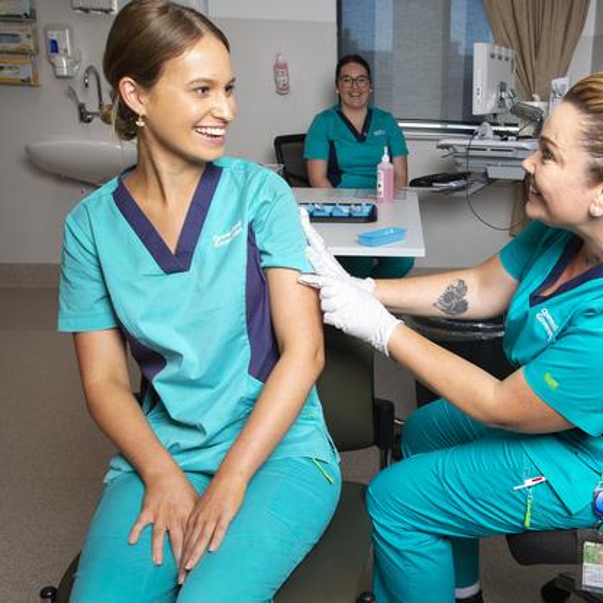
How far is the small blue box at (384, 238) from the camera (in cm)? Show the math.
Edge pixels: (357, 241), (405, 232)
Actual size ≈ 13.2 cm
Size in the image = √((405 − 357)² + (241 − 232)²) = 49 px
Focal length ≈ 730 px
Distance = focal length × actual size ÷ size in the image = 730 × 13.2 ÷ 49 = 196.7 cm
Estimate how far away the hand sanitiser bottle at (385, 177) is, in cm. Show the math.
Edge pixels: (385, 146), (385, 202)
Actual size ≈ 19.9 cm
Size in the image = 202 − 146 = 56 px
Distance = focal length × actual size ÷ size in the image = 730 × 19.9 ÷ 56 = 259.4 cm
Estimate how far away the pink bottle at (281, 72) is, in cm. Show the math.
Edge pixels: (279, 53), (283, 95)
Actual size ≈ 22.6 cm
Size in the image = √((283 − 279)² + (95 − 53)²) = 42 px
Distance = focal length × actual size ÷ size in the image = 730 × 22.6 ÷ 42 = 392.8 cm
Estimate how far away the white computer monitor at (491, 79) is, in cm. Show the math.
Edge pixels: (488, 42), (488, 115)
Actual size ≈ 29.1 cm
Size in the image = 115 − 42 = 73 px
Distance = focal length × actual size ÷ size in the image = 730 × 29.1 ÷ 73 = 291.0 cm
